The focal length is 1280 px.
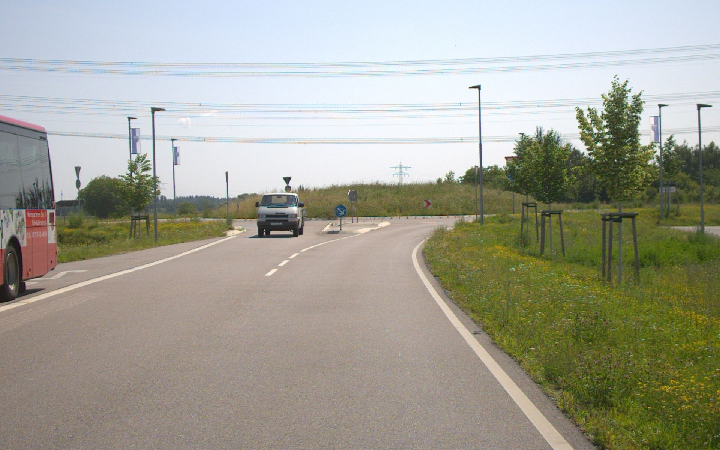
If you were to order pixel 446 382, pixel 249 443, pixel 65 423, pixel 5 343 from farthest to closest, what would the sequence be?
1. pixel 5 343
2. pixel 446 382
3. pixel 65 423
4. pixel 249 443

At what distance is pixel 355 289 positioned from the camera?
22.3 m

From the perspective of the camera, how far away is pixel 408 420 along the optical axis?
8.78 meters

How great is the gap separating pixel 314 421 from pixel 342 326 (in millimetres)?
6681

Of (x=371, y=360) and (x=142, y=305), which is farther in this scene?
(x=142, y=305)

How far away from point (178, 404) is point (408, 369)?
2662 millimetres

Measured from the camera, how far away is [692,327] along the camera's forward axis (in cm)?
1315

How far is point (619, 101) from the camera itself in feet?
85.9

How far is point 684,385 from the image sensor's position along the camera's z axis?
9432 millimetres

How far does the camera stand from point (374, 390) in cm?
1022

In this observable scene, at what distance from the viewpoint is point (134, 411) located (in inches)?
362

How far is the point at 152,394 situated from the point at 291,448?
8.03 ft

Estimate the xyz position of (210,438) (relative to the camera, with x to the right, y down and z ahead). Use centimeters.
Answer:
(-94, 138, 821)

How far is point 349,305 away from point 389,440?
10.7 metres

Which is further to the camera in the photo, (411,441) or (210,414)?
(210,414)

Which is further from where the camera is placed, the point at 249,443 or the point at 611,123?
the point at 611,123

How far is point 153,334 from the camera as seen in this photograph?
14536 mm

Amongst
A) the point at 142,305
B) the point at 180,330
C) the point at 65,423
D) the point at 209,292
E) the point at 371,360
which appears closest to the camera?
the point at 65,423

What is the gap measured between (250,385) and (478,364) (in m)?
2.39

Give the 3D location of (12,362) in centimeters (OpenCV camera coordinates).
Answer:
(-325, 133, 1211)

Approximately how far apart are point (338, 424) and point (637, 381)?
2.44 metres

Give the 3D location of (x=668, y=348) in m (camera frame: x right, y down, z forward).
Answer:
(2.97, 1.22, 12.27)

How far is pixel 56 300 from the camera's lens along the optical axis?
19732 mm
